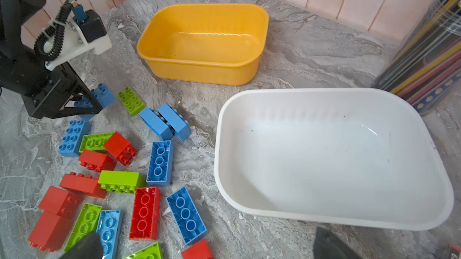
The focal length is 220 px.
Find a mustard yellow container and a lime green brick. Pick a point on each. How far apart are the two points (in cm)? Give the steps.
Mustard yellow container: at (201, 42), depth ≈ 48.8 cm
Lime green brick: at (115, 181), depth ≈ 32.0 cm
Difference across the image ≈ 28.0 cm
Depth difference = 48.8 − 32.0 = 16.8 cm
Total distance = √(difference across the image² + depth difference²) = √(28.0² + 16.8²) = 32.7 cm
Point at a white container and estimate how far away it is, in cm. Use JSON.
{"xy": [323, 154], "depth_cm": 31.5}
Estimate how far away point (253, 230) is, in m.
0.284
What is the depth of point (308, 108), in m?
0.325
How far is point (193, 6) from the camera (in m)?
0.461
